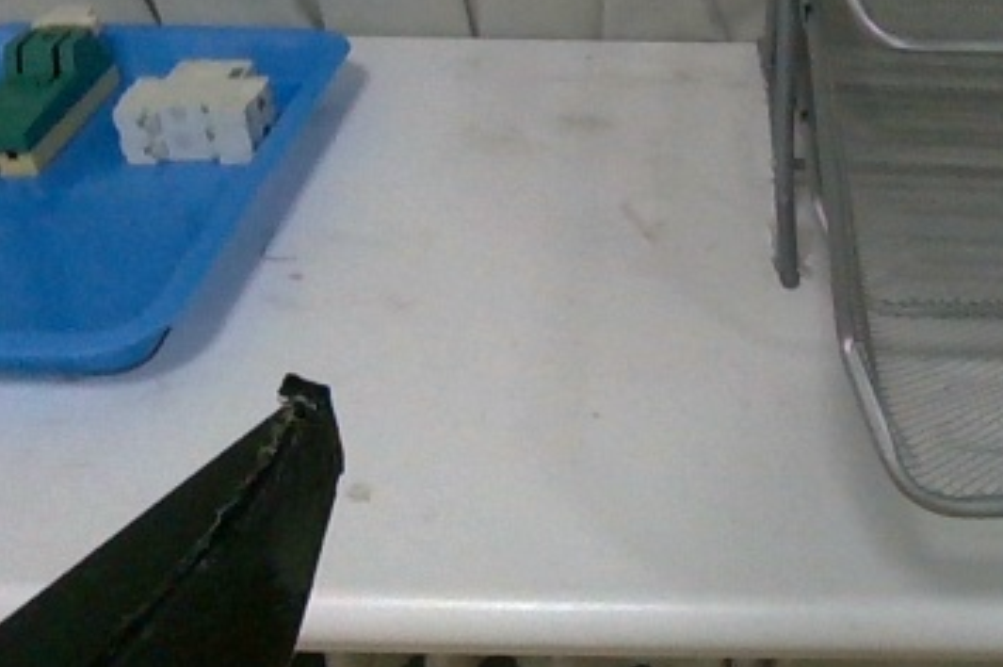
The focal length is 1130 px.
Is the white terminal block seen at (193, 108) more than 3 cm wide, edge to edge? -> yes
Need the farther of the white table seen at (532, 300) and the green-and-cream switch block seen at (35, 97) from the camera. -> Looking at the white table and the green-and-cream switch block seen at (35, 97), the one further back is the green-and-cream switch block.
